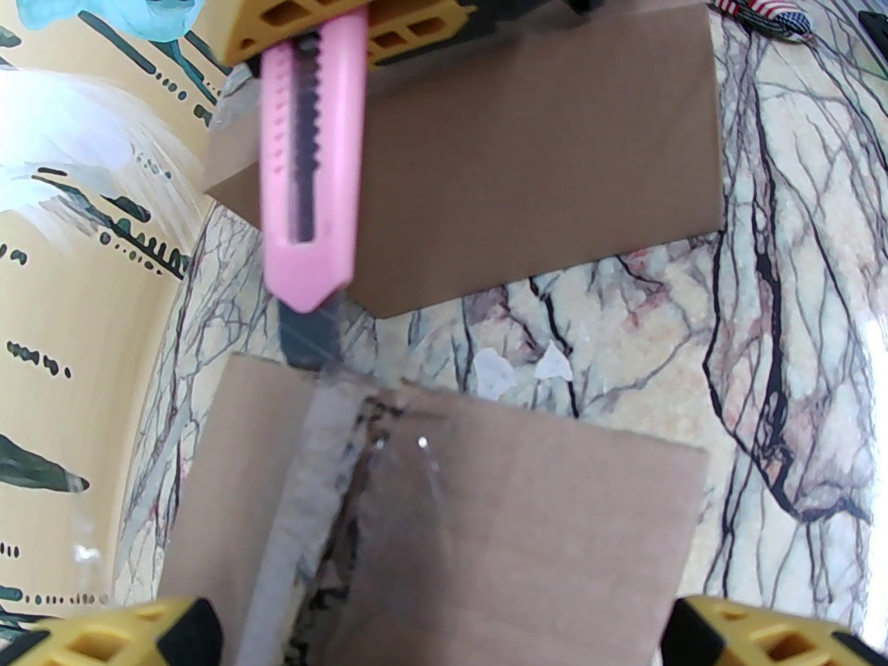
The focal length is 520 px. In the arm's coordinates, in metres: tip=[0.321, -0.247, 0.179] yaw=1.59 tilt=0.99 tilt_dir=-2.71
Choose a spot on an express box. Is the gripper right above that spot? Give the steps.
Express box: pixel (487, 556)
Going straight down, the gripper lands at: (414, 617)
Gap right in the image ~ 0.016 m
Gap up in the image ~ 0.012 m
Image right, in the arm's axes = (cos(yaw), sin(yaw)) = (cos(1.59), sin(1.59)) = (-0.019, 1.000)
Image up, in the arm's axes = (-sin(yaw), cos(yaw)) = (-1.000, -0.019)
Move = gap right * image right + gap up * image up = 0.016 * (-0.019, 1.000) + 0.012 * (-1.000, -0.019) = (-0.012, 0.016) m
New position = tip + move = (0.321, -0.247) + (-0.012, 0.016) = (0.309, -0.231) m
Length of the move = sqrt((-0.012)**2 + 0.016**2) = 0.02000 m
Lined up (within 0.02 m)? 0.02000 >= 0.02, so no
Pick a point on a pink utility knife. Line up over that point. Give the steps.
Pink utility knife: pixel (309, 178)
Going straight down, the gripper lands at: (414, 617)
Gap right in the image ~ -0.014 m
Gap up in the image ~ 0.096 m
Image right, in the arm's axes = (cos(yaw), sin(yaw)) = (cos(1.59), sin(1.59)) = (-0.019, 1.000)
Image up, in the arm's axes = (-sin(yaw), cos(yaw)) = (-1.000, -0.019)
Move = gap right * image right + gap up * image up = -0.014 * (-0.019, 1.000) + 0.096 * (-1.000, -0.019) = (-0.096, -0.016) m
New position = tip + move = (0.321, -0.247) + (-0.096, -0.016) = (0.225, -0.263) m
Length of the move = sqrt((-0.096)**2 + (-0.016)**2) = 0.097 m
Lined up already (within 0.02 m)? 0.097 >= 0.02, so no
